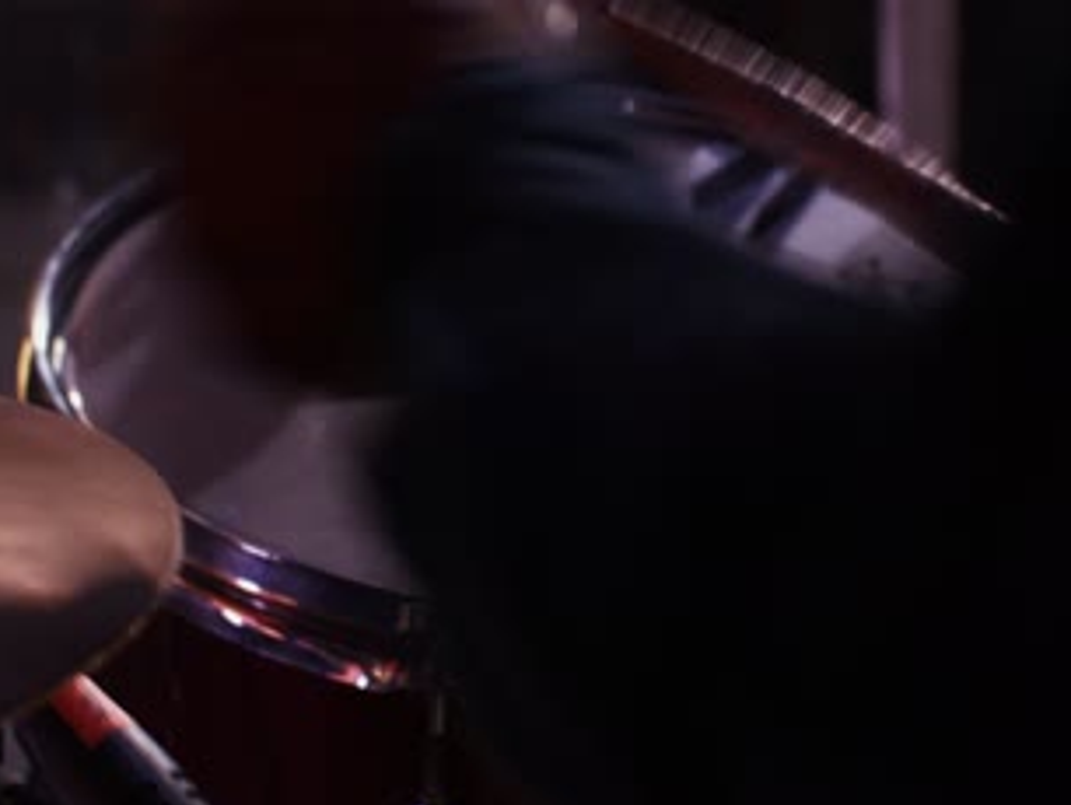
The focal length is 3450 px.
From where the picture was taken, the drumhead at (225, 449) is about 144 cm away.
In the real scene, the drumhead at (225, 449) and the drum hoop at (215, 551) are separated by 12 cm, point to point.
